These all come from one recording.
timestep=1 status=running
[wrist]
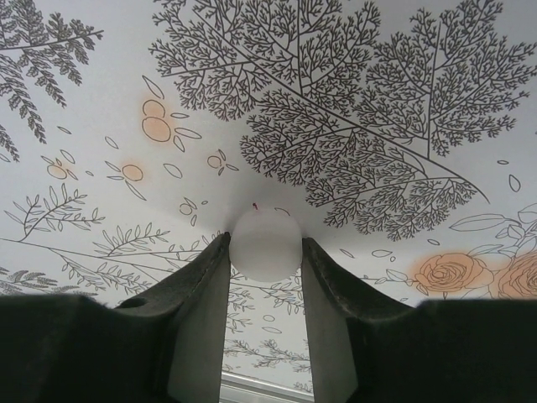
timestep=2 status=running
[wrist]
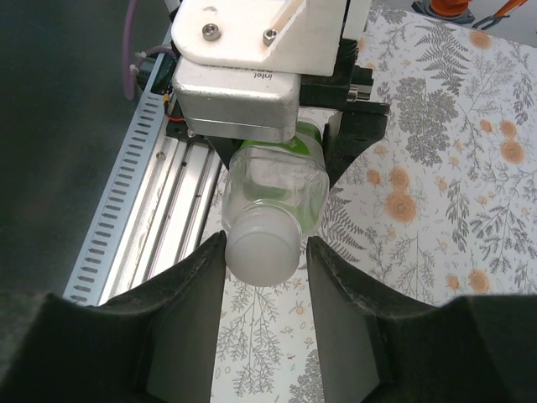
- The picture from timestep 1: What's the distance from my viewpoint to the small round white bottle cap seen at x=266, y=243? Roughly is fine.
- 14 centimetres
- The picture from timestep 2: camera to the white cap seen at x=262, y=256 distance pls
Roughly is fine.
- 14 centimetres
